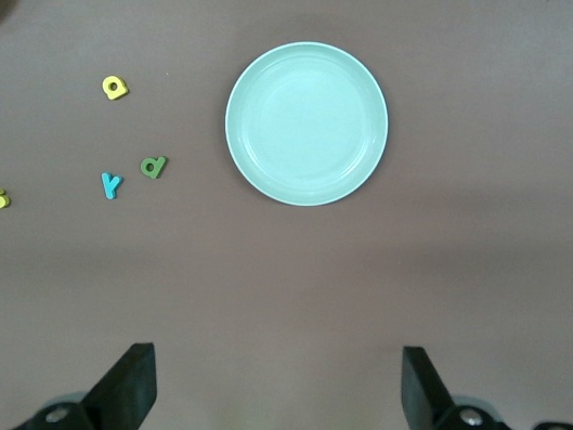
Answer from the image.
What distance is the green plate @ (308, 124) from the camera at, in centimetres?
Approx. 52.9 centimetres
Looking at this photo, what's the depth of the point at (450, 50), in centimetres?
Approx. 50.0 centimetres
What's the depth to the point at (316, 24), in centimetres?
Approx. 49.9 centimetres
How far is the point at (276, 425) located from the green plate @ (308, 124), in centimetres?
Approx. 46.8 centimetres
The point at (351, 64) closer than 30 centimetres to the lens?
No
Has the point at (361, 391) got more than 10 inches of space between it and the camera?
Yes
